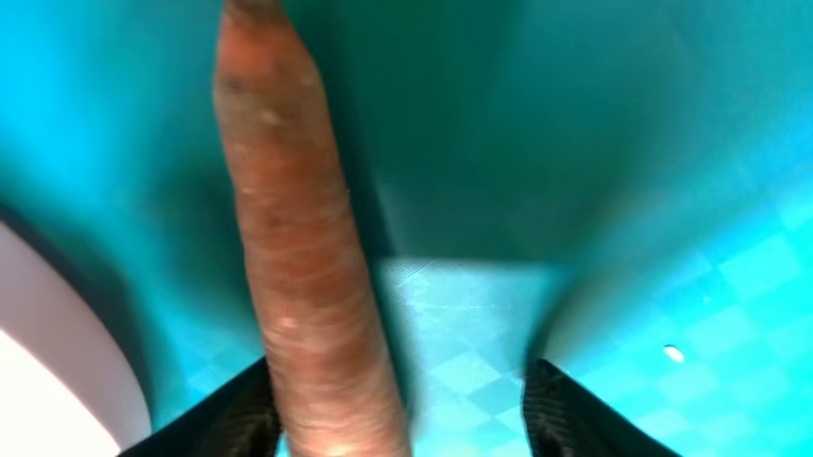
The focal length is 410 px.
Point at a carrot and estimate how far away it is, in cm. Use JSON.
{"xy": [339, 408], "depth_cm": 7.4}
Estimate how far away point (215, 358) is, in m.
0.098
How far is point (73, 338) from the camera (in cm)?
7.8
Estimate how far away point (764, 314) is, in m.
0.085
